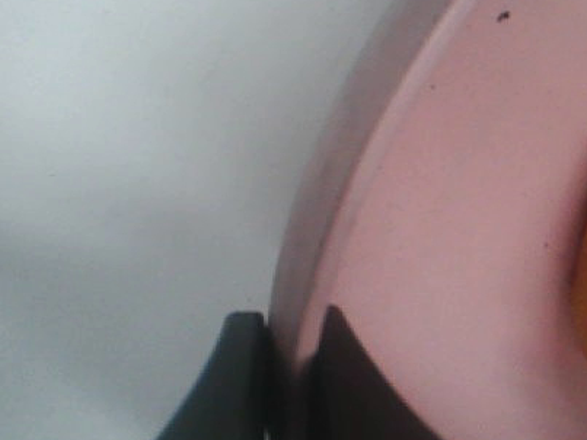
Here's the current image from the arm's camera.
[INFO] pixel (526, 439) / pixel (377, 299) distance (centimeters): 5.3
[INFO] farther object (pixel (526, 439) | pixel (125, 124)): pixel (125, 124)
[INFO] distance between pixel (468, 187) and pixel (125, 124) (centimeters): 10.8
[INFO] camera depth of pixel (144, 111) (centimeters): 20.2
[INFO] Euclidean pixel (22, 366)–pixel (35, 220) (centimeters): 4.8
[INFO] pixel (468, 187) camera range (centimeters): 12.9
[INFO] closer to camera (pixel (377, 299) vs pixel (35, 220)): pixel (377, 299)
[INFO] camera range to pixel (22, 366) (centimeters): 21.9
